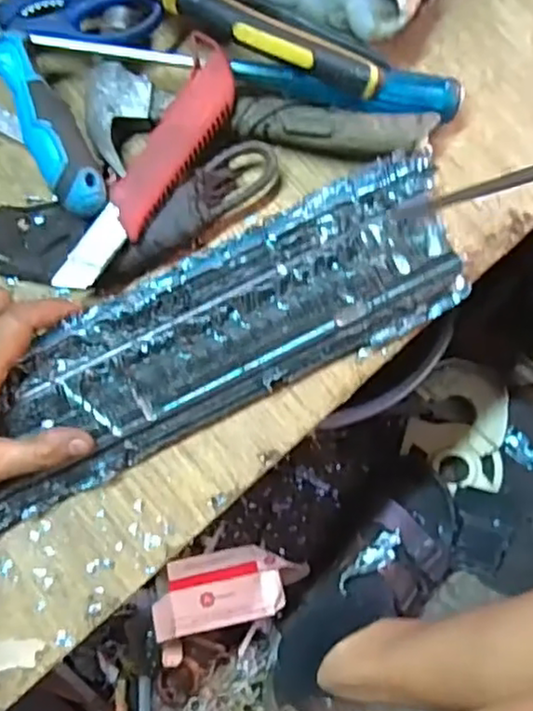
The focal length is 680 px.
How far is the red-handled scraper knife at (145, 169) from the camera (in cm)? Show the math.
Opposite edges: (229, 62), (71, 291)
True size across the view ≈ 15.7 cm
Size in pixels = √((229 − 71)² + (291 − 62)²) = 278 px
Distance from the camera = focal length × true size / size in pixels = 680 × 15.7 / 278 = 38.4 cm
